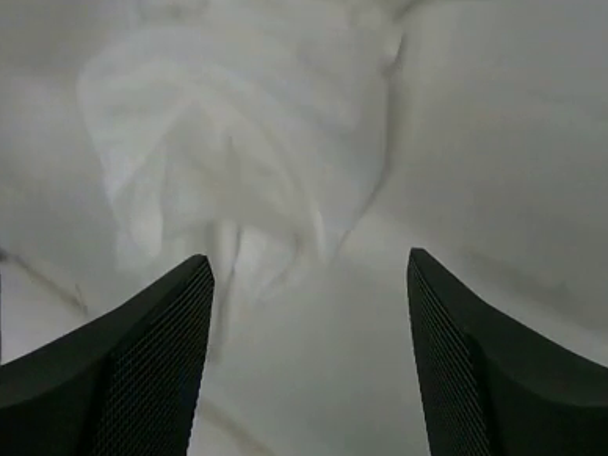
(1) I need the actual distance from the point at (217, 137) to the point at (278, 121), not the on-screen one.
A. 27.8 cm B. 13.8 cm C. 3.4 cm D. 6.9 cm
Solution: C. 3.4 cm
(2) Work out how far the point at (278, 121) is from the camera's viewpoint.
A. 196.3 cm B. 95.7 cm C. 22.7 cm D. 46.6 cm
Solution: C. 22.7 cm
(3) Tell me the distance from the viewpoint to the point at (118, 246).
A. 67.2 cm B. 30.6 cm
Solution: B. 30.6 cm
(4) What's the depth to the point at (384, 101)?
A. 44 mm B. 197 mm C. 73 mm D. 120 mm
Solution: B. 197 mm
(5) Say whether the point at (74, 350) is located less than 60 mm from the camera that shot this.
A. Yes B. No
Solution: B. No
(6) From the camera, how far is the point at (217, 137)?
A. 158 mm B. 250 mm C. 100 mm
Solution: B. 250 mm
